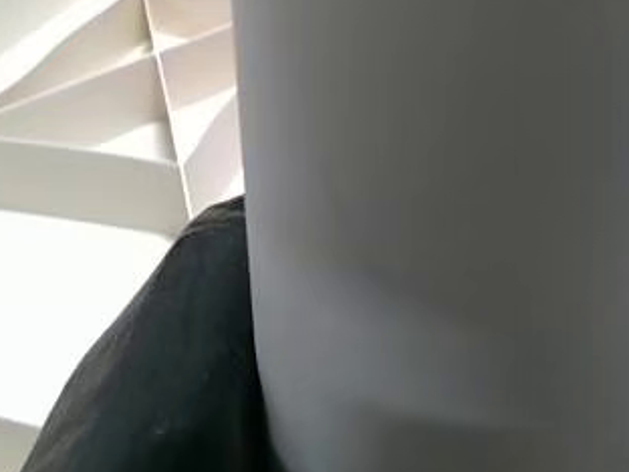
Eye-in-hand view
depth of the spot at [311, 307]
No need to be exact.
Around 56 mm.

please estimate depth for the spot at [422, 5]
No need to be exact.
Around 46 mm.

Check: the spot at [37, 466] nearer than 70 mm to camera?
Yes.

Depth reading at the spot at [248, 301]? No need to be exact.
Around 64 mm.

